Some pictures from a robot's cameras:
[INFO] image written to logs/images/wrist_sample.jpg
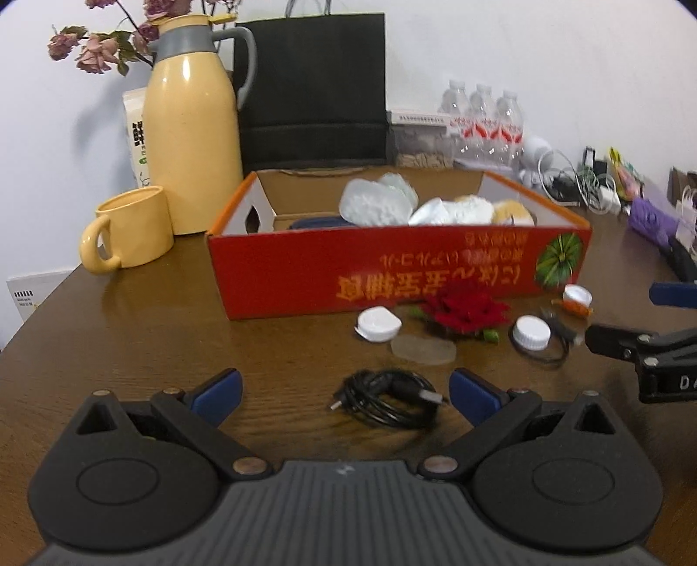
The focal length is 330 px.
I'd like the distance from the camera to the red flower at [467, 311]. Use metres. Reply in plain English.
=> It's about 0.206 m away.
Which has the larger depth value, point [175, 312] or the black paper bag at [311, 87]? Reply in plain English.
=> The black paper bag at [311, 87] is deeper.
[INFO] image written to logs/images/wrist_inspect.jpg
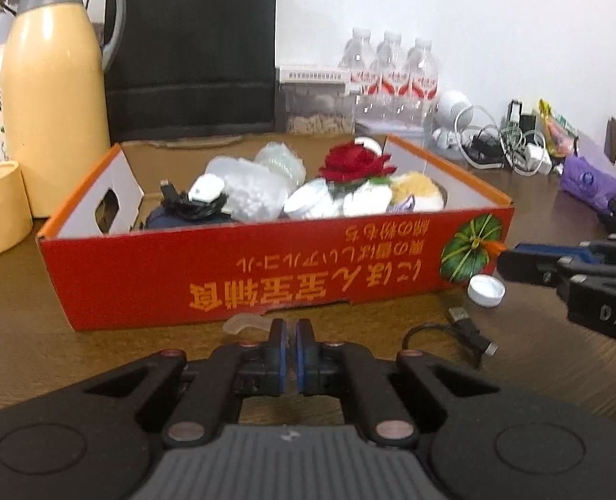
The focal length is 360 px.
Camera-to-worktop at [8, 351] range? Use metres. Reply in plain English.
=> It's 0.171 m away.
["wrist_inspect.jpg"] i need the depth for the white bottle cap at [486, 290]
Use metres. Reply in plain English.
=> The white bottle cap at [486, 290] sits about 0.251 m away.
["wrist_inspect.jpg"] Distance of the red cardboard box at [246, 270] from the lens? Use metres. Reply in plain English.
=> Its depth is about 0.204 m.
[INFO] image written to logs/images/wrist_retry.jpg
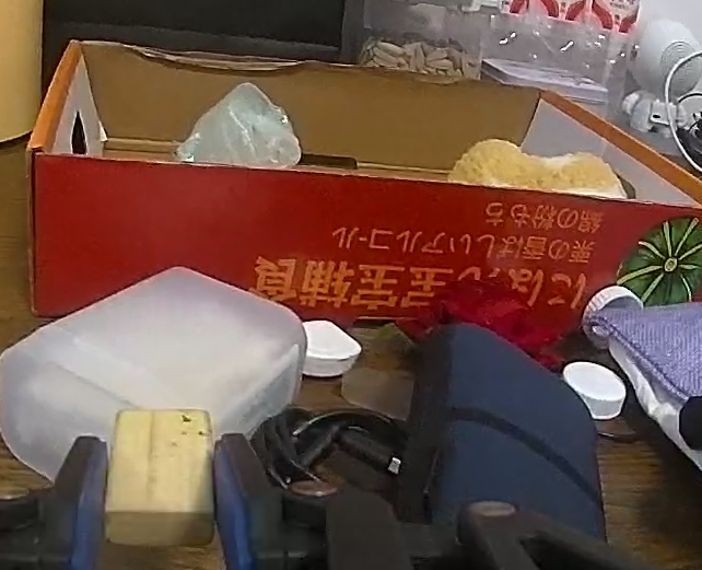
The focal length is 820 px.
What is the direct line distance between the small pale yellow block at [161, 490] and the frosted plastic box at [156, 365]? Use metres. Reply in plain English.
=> My estimate is 0.105 m.
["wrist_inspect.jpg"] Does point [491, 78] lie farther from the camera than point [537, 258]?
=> yep
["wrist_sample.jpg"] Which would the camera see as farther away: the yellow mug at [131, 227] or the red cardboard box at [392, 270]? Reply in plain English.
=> The yellow mug.
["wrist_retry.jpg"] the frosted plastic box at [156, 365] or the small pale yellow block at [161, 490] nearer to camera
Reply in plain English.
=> the small pale yellow block
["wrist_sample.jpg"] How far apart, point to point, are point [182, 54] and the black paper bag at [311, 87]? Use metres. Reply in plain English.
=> Approximately 0.224 m.
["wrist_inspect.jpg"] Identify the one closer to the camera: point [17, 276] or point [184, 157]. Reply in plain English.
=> Point [17, 276], by the look of it.
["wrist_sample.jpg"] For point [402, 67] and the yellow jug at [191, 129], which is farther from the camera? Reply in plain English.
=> It's point [402, 67].
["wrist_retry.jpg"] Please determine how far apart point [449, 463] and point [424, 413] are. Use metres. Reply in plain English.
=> Roughly 0.029 m.
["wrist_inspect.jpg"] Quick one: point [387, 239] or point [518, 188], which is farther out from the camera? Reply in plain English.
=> Point [518, 188], it's more distant.
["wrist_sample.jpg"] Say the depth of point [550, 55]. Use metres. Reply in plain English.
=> I'd estimate 0.501 m.
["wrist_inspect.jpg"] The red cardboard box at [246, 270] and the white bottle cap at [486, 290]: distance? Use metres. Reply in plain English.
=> Best guess: 0.181 m.
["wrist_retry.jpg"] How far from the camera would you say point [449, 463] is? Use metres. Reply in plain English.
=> Depth: 0.210 m.
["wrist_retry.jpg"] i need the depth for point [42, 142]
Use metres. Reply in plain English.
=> Estimated at 0.291 m.
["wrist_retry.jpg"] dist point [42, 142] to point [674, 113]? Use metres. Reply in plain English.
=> Just about 0.709 m.
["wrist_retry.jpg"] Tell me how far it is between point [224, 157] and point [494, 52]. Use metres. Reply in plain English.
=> I'd say 0.399 m.
